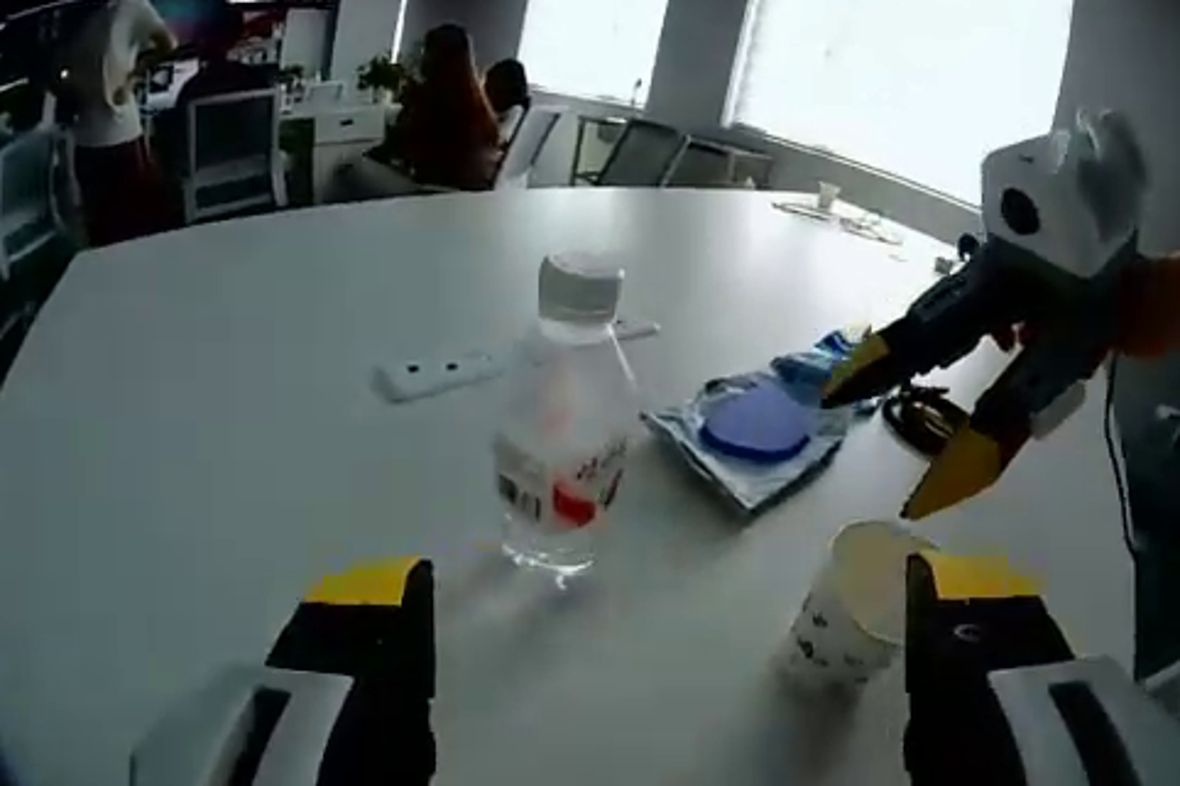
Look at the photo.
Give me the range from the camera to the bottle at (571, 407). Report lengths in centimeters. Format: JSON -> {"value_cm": 19.7}
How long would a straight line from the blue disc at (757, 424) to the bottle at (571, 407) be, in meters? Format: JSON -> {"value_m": 0.252}
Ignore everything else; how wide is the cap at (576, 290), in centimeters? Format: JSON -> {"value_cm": 3.0}
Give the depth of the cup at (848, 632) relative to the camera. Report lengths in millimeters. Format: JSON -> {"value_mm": 183}
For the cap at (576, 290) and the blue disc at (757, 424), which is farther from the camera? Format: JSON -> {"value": "blue disc"}
